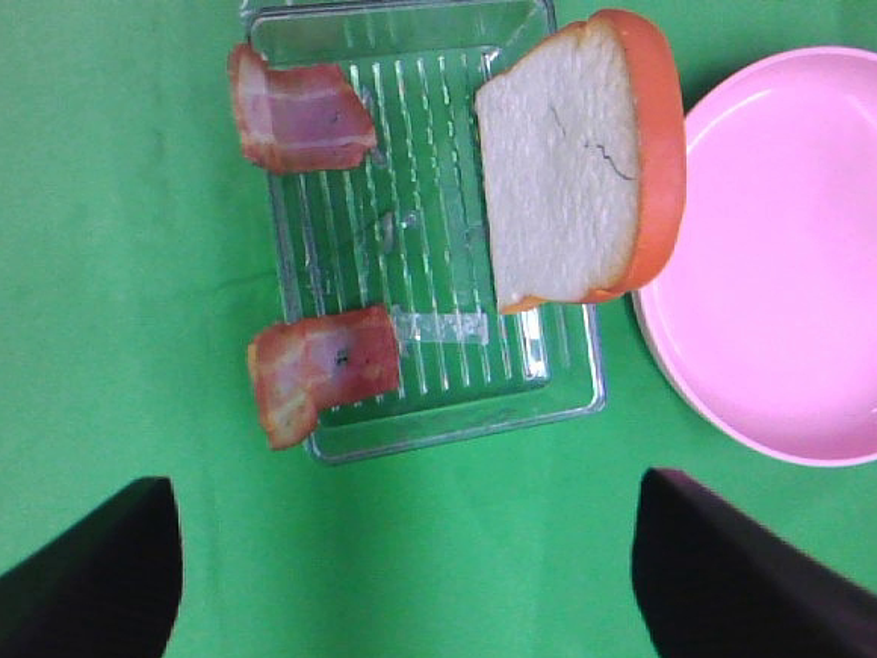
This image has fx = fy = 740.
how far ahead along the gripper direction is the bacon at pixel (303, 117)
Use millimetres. 260 millimetres in the pointing direction.
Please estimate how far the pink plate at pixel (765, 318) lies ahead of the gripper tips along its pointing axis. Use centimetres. 26.7 centimetres from the fingertips.
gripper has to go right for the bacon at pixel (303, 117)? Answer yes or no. no
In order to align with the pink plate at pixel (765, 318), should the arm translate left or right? The answer is right.
